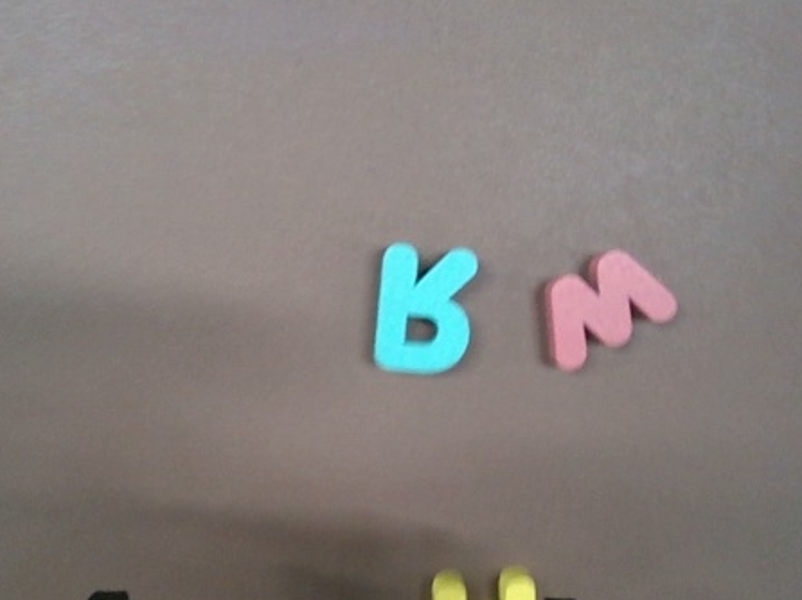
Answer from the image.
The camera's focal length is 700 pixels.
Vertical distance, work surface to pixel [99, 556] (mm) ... 0
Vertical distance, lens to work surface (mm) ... 196
